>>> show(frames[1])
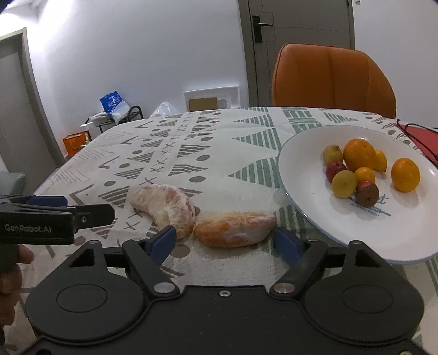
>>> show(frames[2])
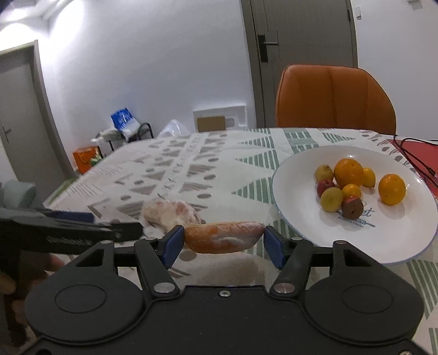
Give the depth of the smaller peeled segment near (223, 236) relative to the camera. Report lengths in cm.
13.4 cm
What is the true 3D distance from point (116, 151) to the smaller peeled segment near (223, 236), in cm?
49.8 cm
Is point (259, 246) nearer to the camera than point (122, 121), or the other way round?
point (259, 246)
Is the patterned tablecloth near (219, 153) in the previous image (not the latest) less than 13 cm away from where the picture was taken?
no
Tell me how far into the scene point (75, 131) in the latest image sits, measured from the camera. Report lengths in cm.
202.2 cm
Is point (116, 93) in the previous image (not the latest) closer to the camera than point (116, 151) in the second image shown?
no
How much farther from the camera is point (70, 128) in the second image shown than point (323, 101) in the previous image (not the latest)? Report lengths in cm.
141.8 cm
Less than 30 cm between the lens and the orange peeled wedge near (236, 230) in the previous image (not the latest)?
yes
